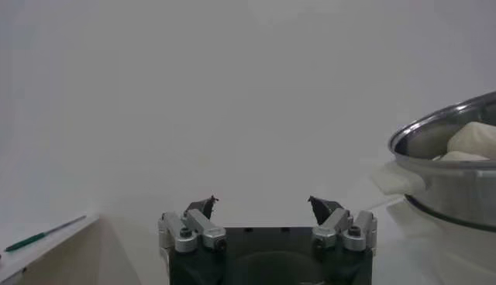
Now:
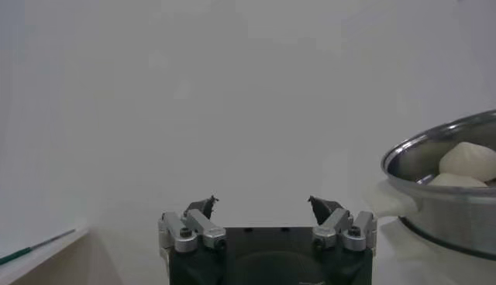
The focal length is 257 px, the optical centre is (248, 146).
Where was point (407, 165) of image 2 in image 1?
[415, 146]
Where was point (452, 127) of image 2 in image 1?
[462, 107]
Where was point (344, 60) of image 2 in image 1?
[350, 43]
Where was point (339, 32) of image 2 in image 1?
[346, 14]
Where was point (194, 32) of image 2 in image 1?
[198, 16]
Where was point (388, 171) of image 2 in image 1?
[396, 151]
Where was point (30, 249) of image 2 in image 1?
[44, 235]
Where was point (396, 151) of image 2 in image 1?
[404, 132]
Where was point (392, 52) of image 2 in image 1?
[400, 33]
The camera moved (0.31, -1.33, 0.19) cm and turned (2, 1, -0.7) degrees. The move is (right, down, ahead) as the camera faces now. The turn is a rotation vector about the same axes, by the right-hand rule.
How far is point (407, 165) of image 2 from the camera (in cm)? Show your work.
Match in image 1: (415, 146)
Lens distortion: small
Corrected for the turn = (415, 146) rotated by (-2, -1, 0.7) degrees = (409, 157)
Shift in y = 157 − 165 = -8 px, too small to triangulate
Depth ≈ 41.9 cm
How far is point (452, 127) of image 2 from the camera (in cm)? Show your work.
Match in image 1: (462, 107)
Lens distortion: small
Corrected for the turn = (462, 107) rotated by (-2, -1, 0.7) degrees = (454, 119)
Shift in y = 119 − 127 = -8 px, too small to triangulate
Depth ≈ 43.0 cm
